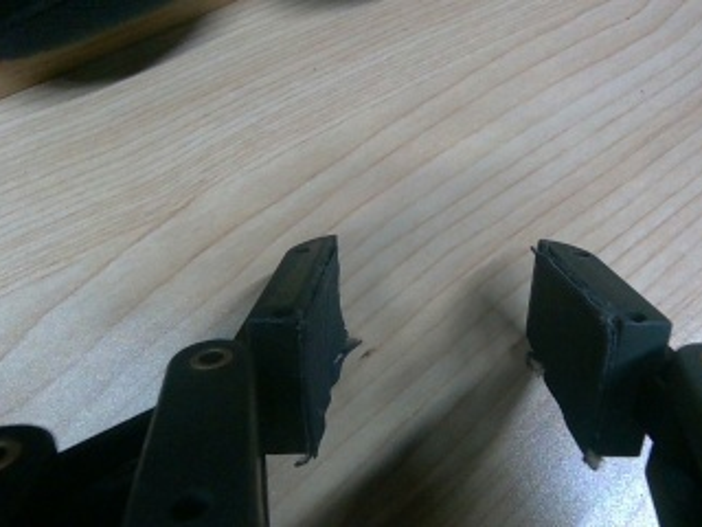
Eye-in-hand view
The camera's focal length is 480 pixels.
Query: Which of point (69, 205) or point (242, 372) is the shorter distance from the camera?
Result: point (242, 372)
Query: Which of point (308, 157) or point (494, 495) is the shorter distance from the camera?
Result: point (494, 495)
Query: Depth reading at point (360, 405) (m)? Leave out the unit.
Result: 0.102
Query: Please report the distance between the lens and point (453, 345). Use m. Leave out the unit.
Result: 0.107
Query: How far is point (121, 334) from me, looking through this camera (m)? Leave out the unit.
Result: 0.111
